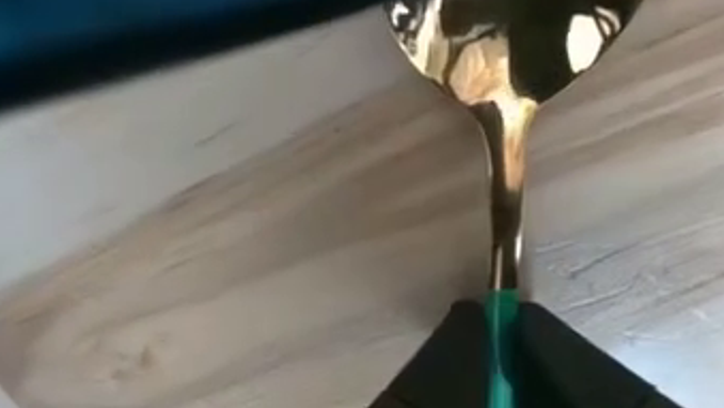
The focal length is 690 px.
shift to point the fingers at the green-handled spoon near (522, 41) (mm; count right and up as positive): [1, 46]
